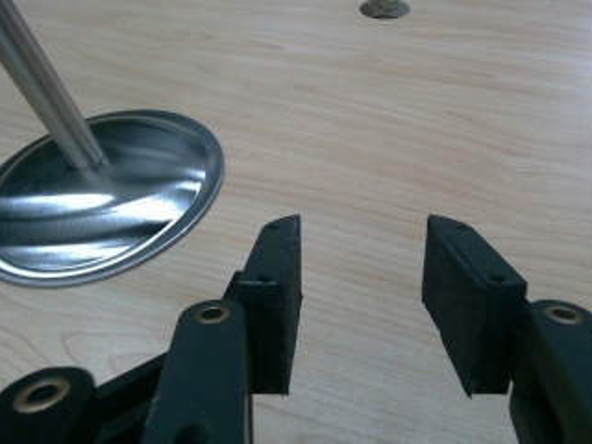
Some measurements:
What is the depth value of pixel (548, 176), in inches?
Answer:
8.8 in
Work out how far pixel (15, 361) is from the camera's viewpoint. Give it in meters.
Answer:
0.185 m
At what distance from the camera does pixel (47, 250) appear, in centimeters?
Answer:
22.0 cm
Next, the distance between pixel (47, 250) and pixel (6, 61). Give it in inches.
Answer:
3.6 in
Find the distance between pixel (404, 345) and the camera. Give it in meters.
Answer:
0.169 m
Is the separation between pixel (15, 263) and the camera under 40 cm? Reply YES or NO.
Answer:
YES
